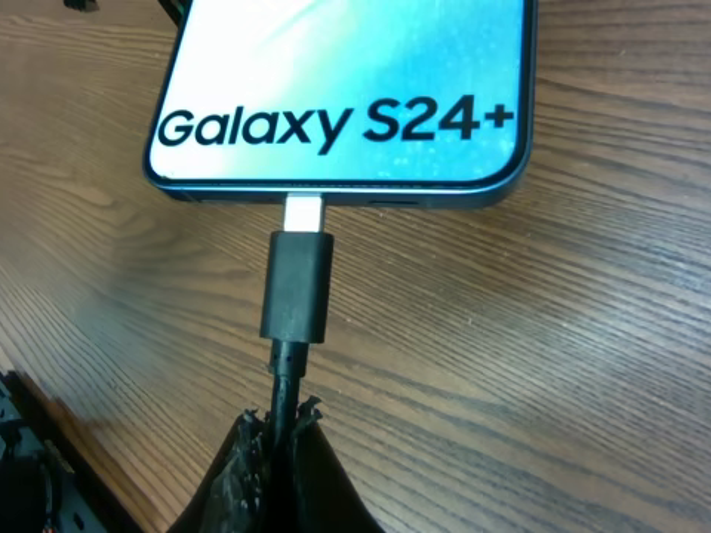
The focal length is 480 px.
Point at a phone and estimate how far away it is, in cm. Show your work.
Pixel: (354, 101)
Edges: (159, 103), (532, 103)
Apparent size = 532 − 159 = 373 px
Actual size ≈ 7.3 cm
Depth = focal length × actual size / apparent size = 480 × 7.3 / 373 = 9.4 cm
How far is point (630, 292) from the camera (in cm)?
20.8
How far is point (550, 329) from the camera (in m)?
0.22
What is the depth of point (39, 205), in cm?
52.4
